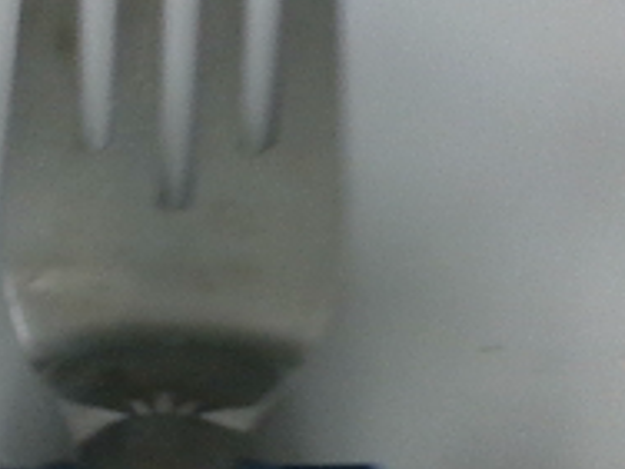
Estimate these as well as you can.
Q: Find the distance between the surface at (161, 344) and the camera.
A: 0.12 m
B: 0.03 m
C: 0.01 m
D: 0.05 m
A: A
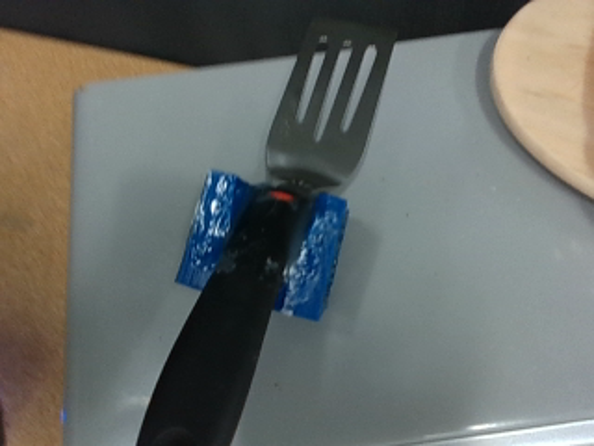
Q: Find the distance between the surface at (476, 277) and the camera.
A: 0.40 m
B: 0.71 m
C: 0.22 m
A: C
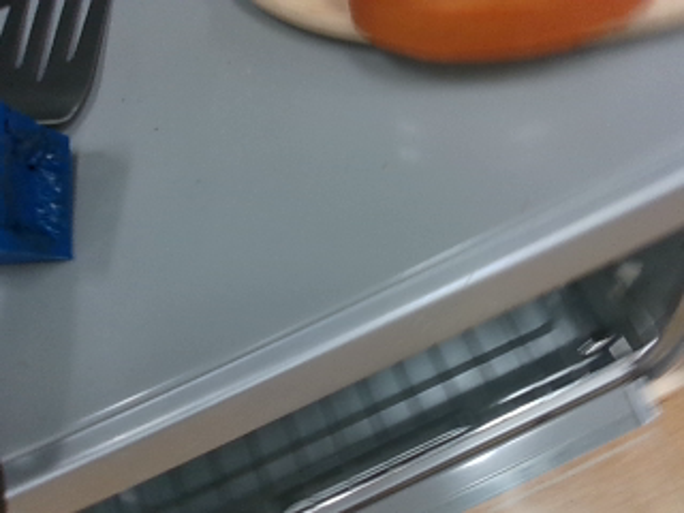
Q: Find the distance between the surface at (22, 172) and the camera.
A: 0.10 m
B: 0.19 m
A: B
